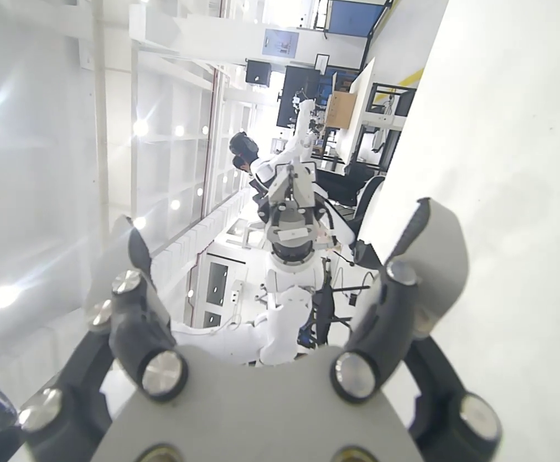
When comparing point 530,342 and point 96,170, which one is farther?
point 96,170

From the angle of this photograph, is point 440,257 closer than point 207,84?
Yes

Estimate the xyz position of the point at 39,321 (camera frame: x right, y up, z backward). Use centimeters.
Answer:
(-367.7, -136.7, -377.0)

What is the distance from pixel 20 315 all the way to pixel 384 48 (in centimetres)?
635.1

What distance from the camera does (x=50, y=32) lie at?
273.8cm

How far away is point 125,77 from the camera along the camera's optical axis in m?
3.46

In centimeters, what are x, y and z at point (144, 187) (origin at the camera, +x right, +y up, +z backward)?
(-251.4, 83.6, -446.5)

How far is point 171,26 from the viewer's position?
12.399 ft

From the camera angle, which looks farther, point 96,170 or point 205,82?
point 205,82

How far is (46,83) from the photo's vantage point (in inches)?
113.49

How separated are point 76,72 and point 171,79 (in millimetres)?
1582

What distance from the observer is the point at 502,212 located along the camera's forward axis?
258 mm

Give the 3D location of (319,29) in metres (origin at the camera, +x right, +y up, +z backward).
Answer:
(0.729, 3.650, -4.155)

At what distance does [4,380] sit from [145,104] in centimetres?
455.0

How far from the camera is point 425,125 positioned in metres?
0.46

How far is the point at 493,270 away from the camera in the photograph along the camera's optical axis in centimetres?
26.0

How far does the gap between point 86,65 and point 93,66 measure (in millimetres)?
105

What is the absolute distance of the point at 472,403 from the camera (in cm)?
7.3

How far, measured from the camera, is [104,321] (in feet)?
0.25

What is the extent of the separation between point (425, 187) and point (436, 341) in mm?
232

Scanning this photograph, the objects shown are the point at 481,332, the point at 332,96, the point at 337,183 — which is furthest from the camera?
the point at 337,183

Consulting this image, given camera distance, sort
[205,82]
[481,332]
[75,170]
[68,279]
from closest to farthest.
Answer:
[481,332] < [75,170] < [68,279] < [205,82]

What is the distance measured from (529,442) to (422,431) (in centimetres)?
21.2
